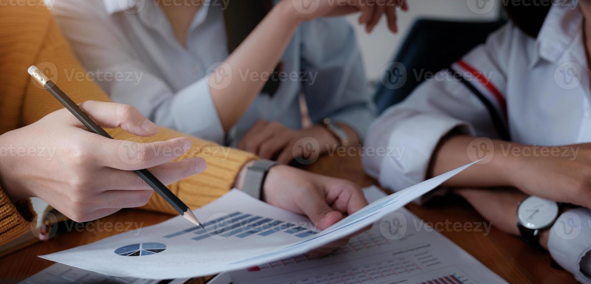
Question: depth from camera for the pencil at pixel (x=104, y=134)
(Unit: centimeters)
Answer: 30.2

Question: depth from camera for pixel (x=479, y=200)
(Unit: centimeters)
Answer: 44.7

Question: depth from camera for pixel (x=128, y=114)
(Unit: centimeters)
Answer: 30.0

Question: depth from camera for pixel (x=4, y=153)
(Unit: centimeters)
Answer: 31.7

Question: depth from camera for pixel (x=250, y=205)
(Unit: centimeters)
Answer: 41.2

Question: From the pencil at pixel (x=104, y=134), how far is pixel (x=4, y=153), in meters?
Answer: 0.081

